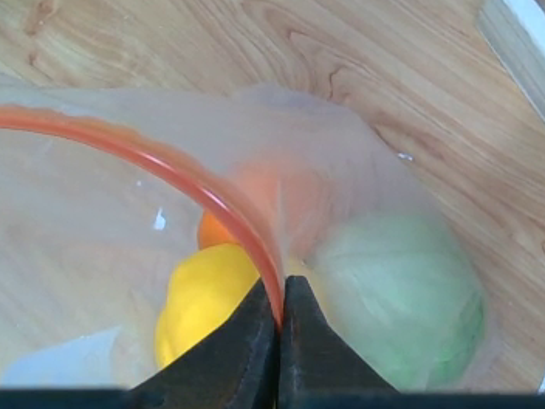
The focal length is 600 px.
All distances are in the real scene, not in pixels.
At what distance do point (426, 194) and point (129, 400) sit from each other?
34.7 cm

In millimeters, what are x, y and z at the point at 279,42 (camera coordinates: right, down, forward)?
(5, -105, 393)

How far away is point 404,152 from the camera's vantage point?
372 millimetres

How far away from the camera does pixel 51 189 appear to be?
397 mm

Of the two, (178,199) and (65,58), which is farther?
(65,58)

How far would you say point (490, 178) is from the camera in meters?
0.362

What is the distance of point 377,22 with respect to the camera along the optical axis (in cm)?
38.7

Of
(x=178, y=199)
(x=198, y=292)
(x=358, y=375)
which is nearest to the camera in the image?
(x=358, y=375)

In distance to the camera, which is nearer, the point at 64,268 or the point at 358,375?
the point at 358,375

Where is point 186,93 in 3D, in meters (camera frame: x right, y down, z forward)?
(-0.055, -0.072, 0.395)

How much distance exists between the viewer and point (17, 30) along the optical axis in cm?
41.8

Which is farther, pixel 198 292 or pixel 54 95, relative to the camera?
pixel 54 95

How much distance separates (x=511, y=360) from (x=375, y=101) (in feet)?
0.582

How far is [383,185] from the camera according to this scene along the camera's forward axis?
0.366 metres

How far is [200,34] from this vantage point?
401 millimetres

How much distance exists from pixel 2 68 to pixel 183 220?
165 mm

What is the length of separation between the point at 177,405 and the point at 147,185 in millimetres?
325

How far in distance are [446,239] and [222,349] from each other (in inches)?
11.17

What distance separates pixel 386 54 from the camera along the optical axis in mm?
383

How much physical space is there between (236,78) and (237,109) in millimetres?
21

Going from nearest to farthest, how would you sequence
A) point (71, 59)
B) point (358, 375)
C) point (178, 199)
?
point (358, 375) < point (178, 199) < point (71, 59)

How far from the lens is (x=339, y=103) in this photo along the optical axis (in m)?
0.382

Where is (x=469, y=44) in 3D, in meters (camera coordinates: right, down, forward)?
(0.126, -0.102, 0.377)
